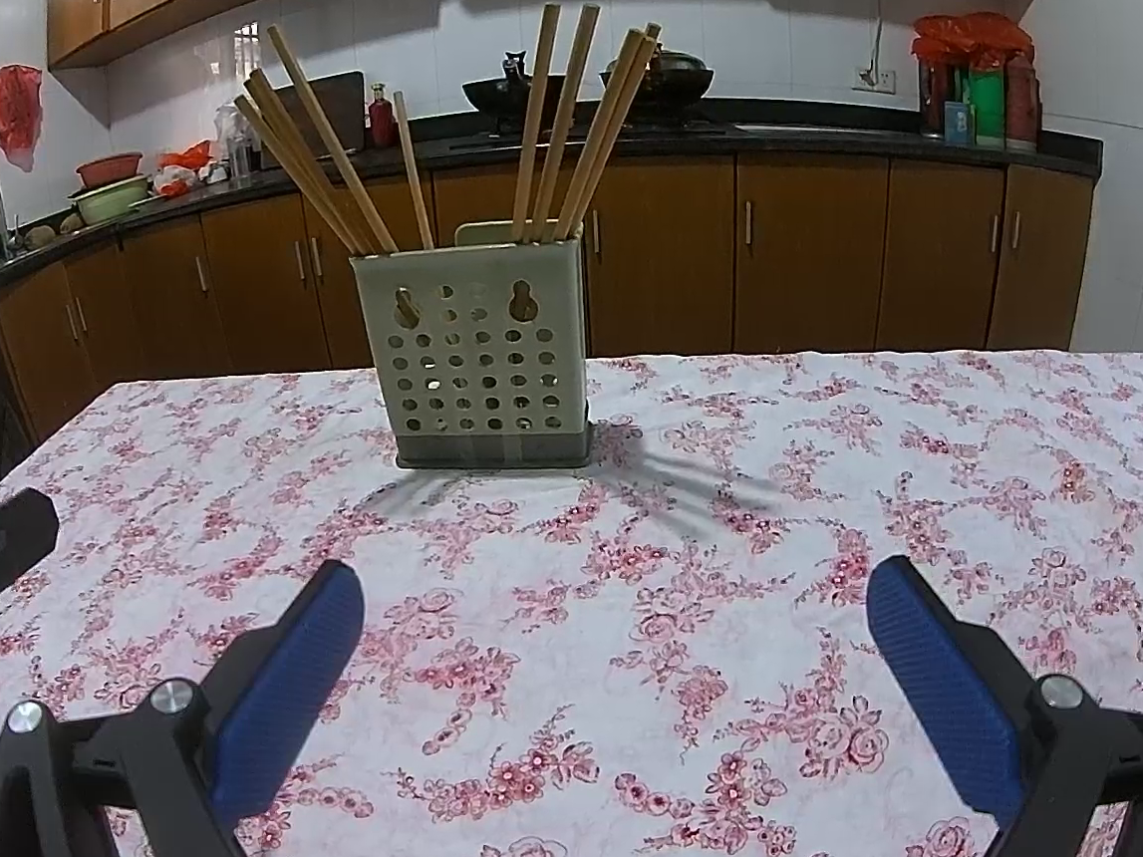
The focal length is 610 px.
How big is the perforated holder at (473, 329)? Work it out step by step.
Actual span ≈ 15.5 cm
Edges: (464, 225), (479, 466)
Span in pixels = sqrt((479 - 464)^2 + (466 - 225)^2) = 241 px
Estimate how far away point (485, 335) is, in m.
0.348
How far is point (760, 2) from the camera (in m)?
1.680
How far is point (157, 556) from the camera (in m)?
0.292
